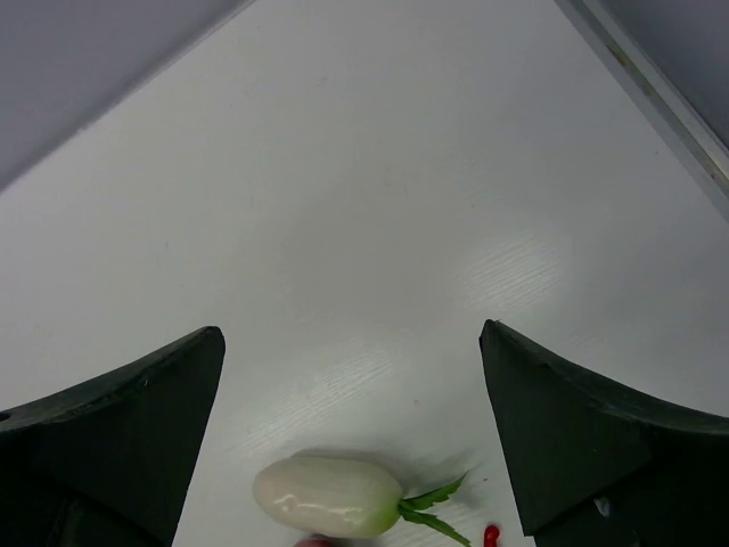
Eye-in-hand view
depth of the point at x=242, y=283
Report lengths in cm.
45.3 centimeters
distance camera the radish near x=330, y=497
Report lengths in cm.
35.1 centimeters
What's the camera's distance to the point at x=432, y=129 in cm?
42.0 centimeters
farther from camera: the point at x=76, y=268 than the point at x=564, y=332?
Yep
